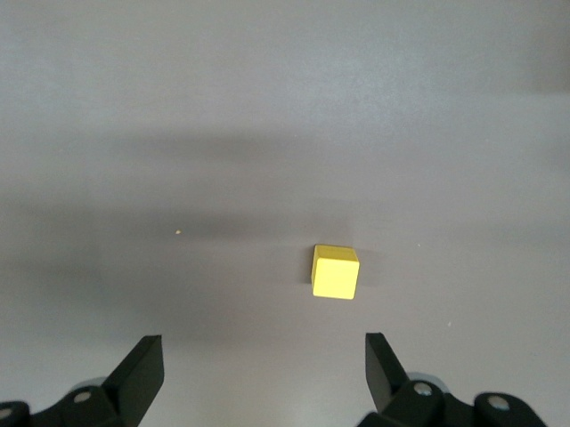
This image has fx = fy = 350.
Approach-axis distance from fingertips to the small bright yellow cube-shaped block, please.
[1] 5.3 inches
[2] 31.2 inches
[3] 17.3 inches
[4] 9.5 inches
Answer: [4]
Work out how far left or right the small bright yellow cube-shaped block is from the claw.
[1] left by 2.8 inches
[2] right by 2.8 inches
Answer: [2]
